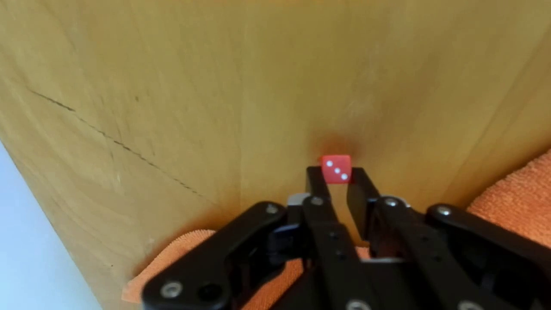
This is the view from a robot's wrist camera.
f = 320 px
Confirm or deny: the red die is wider than 3 centimeters.
No.

